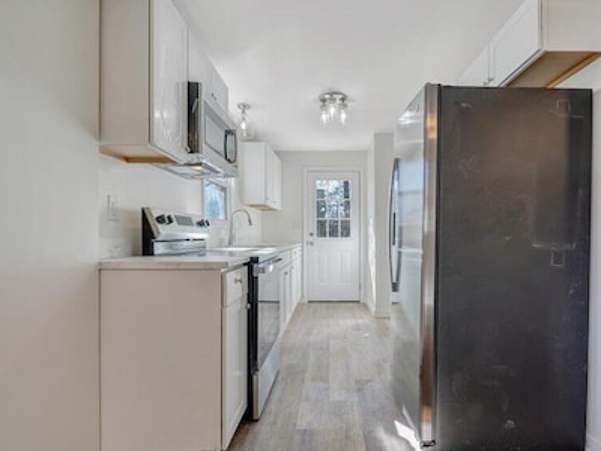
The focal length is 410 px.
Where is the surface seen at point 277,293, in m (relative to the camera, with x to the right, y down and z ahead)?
(-0.15, 0.48, 2.87)

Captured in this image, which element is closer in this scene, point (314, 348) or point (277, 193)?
point (314, 348)

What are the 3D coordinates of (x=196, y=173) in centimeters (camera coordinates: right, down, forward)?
(-68, -34, 280)

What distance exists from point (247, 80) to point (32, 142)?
1.97 metres

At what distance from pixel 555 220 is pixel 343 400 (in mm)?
1559

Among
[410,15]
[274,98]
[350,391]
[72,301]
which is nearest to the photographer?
[72,301]

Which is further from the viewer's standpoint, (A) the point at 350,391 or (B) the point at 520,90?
(A) the point at 350,391

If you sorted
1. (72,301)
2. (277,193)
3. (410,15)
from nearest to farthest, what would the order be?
1. (72,301)
2. (410,15)
3. (277,193)

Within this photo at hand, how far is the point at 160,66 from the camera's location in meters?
1.84

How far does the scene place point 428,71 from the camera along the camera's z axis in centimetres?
284

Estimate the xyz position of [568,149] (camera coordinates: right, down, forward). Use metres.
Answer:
(1.21, -0.34, 1.76)

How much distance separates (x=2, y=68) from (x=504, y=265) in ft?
6.44

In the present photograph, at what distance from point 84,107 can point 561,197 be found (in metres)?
2.05

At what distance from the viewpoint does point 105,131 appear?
5.89ft

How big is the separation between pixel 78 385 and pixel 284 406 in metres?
1.16

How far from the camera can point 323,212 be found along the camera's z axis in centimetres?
599

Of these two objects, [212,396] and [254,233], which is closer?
[212,396]

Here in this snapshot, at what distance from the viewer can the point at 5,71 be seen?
4.20 ft

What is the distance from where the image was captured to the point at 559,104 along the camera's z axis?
1765 mm

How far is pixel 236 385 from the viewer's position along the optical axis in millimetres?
1947

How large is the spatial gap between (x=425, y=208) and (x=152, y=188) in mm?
1544

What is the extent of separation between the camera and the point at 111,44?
181 cm

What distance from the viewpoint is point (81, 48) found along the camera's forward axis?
168cm
